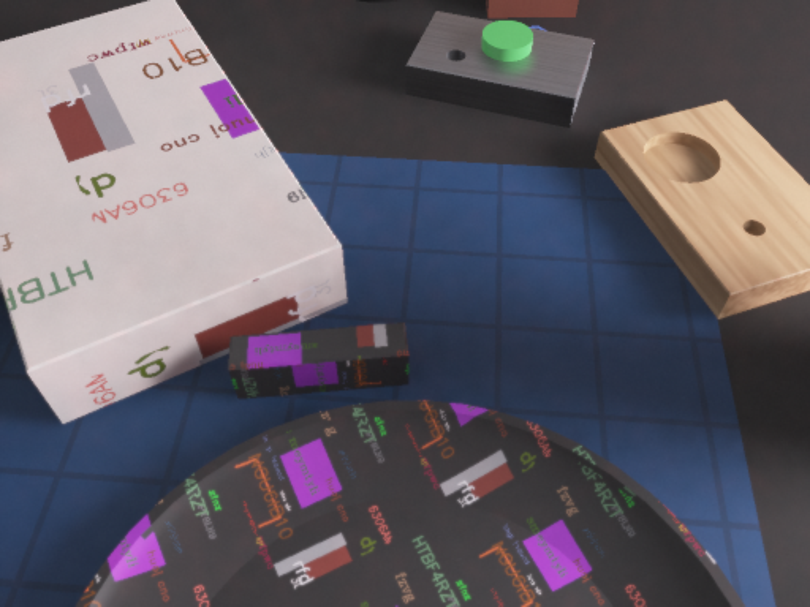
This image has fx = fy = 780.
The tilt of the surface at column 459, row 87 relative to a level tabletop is 90 degrees.
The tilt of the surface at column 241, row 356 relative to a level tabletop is 0 degrees.
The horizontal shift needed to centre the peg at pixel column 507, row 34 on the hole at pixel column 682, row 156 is 0.09 m.
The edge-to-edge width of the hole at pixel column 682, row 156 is 0.03 m.
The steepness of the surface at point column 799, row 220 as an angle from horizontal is 0 degrees.
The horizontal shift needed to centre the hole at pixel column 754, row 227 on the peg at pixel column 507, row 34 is 0.14 m.
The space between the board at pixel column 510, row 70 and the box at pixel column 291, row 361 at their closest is 0.13 m.
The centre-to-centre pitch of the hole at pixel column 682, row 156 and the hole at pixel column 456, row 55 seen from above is 0.11 m.
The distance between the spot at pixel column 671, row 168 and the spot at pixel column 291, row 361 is 0.17 m.
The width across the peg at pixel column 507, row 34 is 0.02 m.
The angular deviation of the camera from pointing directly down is 38 degrees.
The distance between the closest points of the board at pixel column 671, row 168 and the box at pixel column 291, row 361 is 0.11 m.
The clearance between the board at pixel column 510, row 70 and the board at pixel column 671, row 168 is 0.02 m.
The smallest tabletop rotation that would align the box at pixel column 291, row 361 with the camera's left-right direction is 6 degrees.
